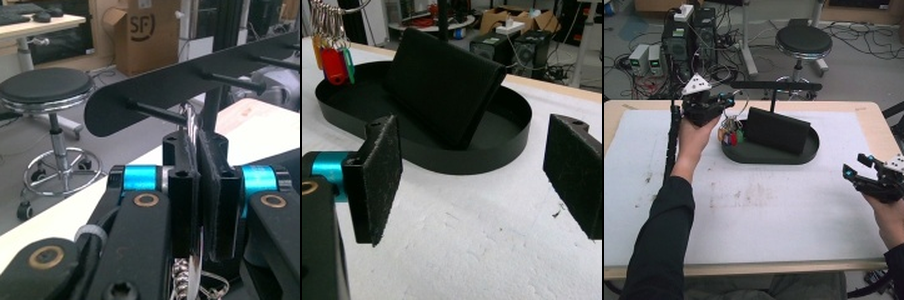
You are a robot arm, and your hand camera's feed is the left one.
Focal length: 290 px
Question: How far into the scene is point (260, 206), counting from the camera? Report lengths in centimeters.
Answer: The depth is 7 cm.

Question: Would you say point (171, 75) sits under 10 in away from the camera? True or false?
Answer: True.

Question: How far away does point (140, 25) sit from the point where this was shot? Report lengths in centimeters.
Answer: Roughly 233 cm.

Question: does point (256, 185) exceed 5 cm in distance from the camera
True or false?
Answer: True.

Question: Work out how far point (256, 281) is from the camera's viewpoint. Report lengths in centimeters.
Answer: Somewhere near 7 cm.

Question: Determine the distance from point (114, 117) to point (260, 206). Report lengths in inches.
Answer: The distance is about 4 in.

